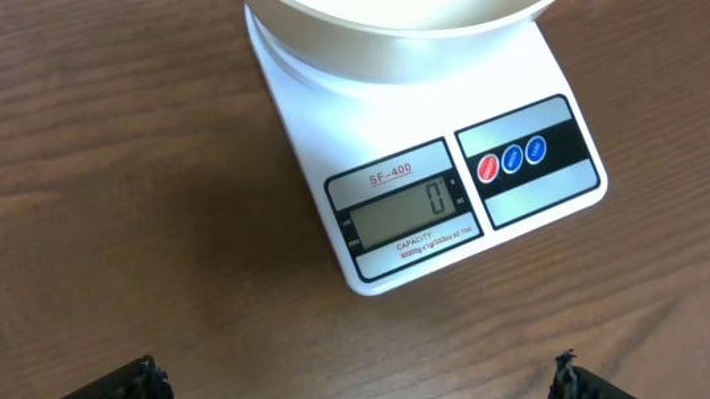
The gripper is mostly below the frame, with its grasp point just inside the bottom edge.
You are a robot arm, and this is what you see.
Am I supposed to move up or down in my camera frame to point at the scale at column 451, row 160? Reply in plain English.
Move up in the image.
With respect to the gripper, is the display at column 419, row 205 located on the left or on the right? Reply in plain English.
The display at column 419, row 205? right.
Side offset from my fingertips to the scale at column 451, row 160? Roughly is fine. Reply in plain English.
About 46 mm to the right, I think.
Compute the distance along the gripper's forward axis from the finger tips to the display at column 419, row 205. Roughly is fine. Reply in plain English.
Roughly 131 mm ahead of the tips.
